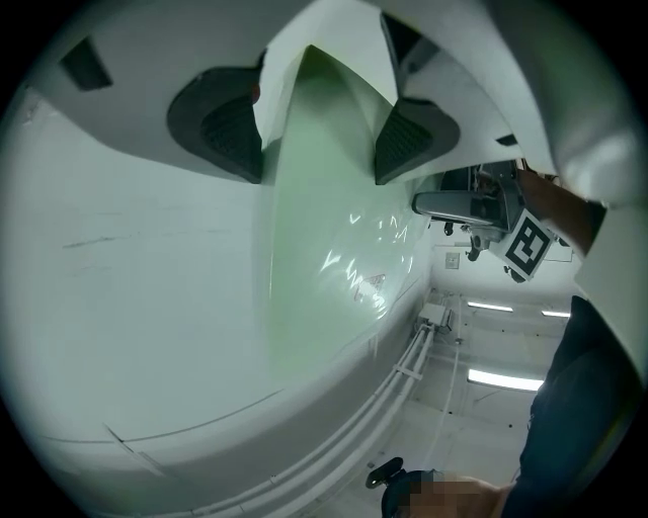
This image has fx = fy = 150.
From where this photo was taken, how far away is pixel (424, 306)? 10.9ft
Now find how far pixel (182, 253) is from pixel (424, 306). 14.3ft
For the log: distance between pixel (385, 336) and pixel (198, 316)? 7.5ft
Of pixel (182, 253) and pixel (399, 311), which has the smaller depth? pixel (182, 253)
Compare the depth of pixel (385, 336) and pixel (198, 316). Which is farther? pixel (385, 336)
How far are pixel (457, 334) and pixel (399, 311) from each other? 5.2ft
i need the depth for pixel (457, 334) 7.6ft
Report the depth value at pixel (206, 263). 1.9ft
